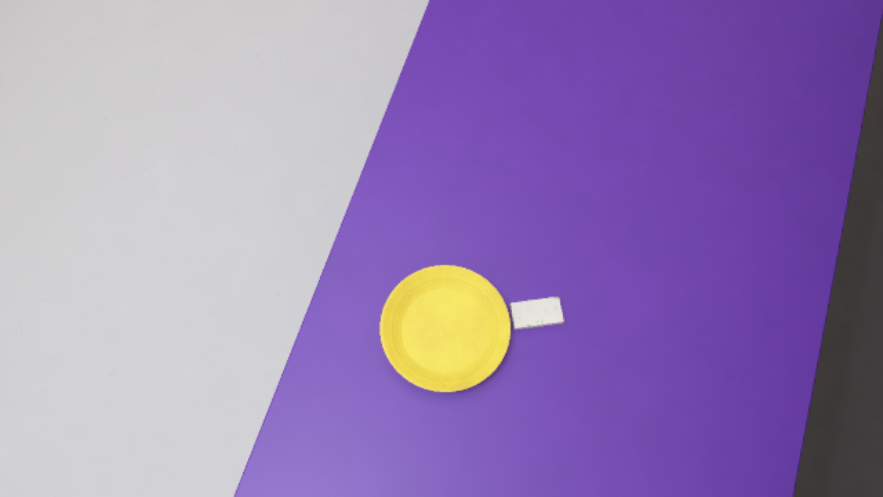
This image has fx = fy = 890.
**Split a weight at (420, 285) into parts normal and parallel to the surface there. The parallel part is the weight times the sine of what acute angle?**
Approx. 32 degrees

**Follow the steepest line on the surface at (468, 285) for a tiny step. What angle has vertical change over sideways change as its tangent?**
Approx. 32 degrees

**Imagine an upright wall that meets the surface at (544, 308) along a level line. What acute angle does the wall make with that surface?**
Approx. 90 degrees

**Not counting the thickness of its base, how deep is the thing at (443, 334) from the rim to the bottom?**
Approx. 1.5 centimeters

